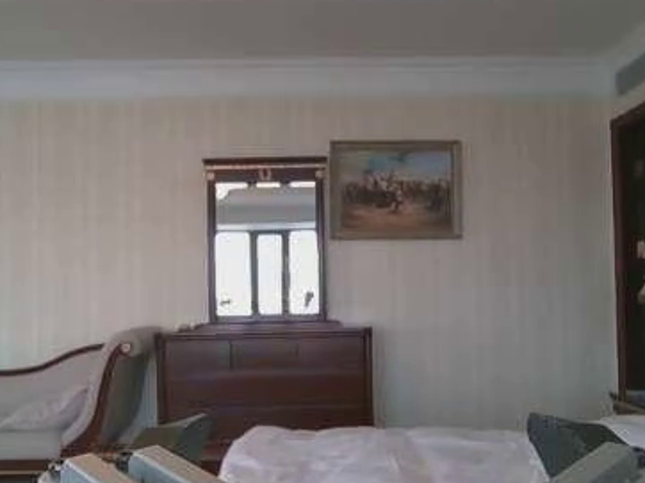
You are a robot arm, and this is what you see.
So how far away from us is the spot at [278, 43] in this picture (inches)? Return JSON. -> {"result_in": 157.4}
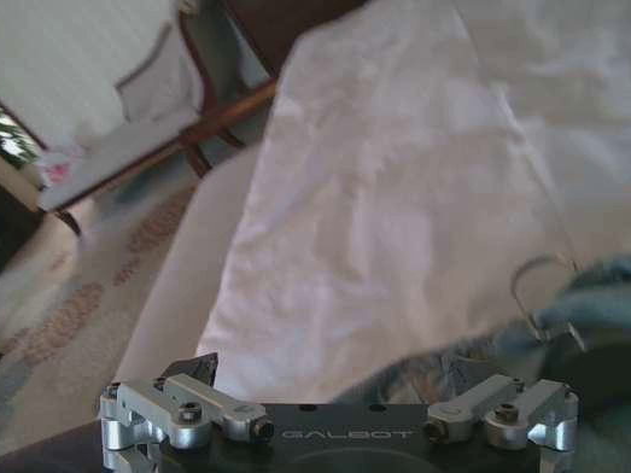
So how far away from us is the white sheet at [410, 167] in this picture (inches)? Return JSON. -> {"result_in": 24.8}
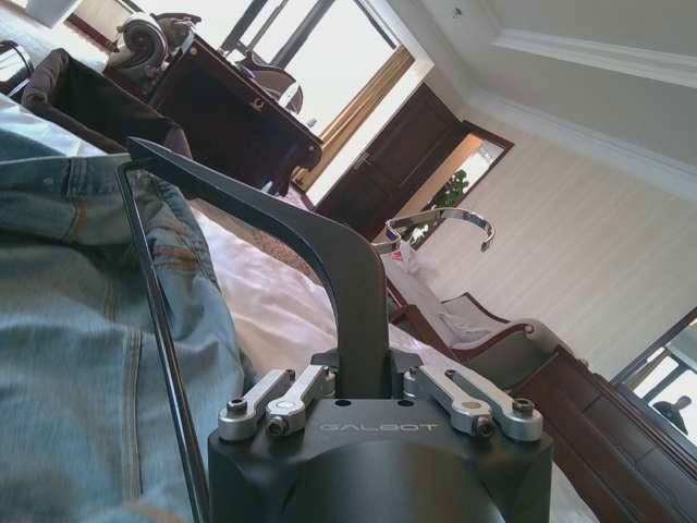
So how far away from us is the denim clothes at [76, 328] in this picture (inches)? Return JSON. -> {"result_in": 15.5}
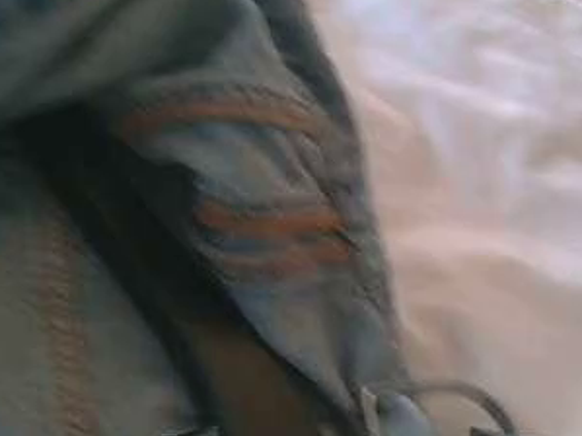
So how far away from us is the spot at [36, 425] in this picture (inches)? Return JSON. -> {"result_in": 9.0}
